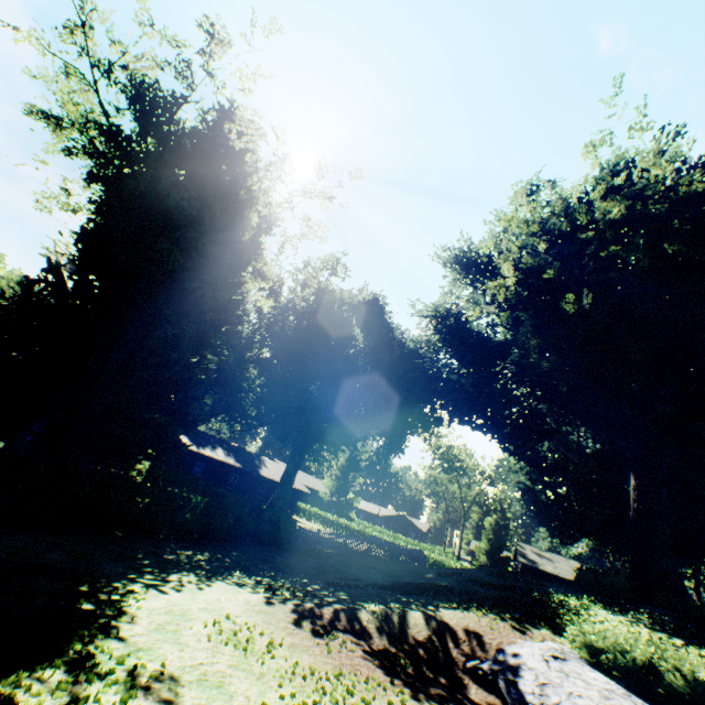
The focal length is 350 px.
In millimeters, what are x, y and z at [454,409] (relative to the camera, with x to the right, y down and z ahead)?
(8116, 4519, 28078)

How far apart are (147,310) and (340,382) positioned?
22.2m

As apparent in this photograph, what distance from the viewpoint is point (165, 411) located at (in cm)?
2053

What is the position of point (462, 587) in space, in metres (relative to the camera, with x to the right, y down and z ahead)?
(4.53, 9.73, 14.58)

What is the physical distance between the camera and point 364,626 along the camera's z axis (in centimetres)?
896

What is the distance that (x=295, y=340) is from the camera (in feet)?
118

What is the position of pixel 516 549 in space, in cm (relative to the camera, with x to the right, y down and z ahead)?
(2203, 2648, 4747)

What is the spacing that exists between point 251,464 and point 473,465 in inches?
1430

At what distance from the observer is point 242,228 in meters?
16.4

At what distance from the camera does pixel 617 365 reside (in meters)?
22.1

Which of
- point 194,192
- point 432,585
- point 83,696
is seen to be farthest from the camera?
point 432,585

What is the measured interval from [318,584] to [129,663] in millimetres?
8867

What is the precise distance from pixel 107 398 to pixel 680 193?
29.6 meters

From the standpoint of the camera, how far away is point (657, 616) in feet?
42.5

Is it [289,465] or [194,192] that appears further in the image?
[289,465]

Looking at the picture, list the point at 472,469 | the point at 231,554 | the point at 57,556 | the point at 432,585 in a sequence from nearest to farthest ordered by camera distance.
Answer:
the point at 57,556, the point at 432,585, the point at 231,554, the point at 472,469

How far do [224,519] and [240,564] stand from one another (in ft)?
11.3

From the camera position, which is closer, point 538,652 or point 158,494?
point 538,652

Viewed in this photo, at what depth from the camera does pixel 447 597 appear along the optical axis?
12.4 m

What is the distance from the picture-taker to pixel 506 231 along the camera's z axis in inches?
1227

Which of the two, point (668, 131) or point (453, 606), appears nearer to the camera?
point (453, 606)

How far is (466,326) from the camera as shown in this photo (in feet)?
99.8

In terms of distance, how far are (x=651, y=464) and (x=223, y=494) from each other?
28414 mm
